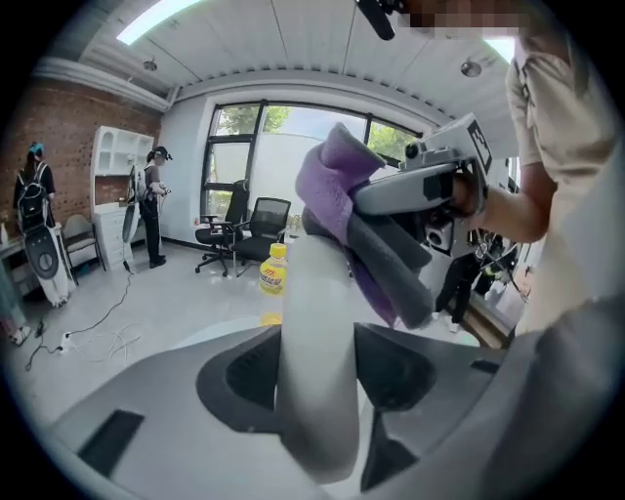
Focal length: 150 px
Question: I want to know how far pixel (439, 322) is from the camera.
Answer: 135.0 cm

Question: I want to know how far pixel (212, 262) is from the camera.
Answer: 188.6 cm

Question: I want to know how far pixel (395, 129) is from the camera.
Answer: 182.2 cm

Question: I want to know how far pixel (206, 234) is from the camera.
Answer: 156.3 cm

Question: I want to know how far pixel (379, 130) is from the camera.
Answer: 185.1 cm

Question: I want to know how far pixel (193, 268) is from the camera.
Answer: 163.8 cm

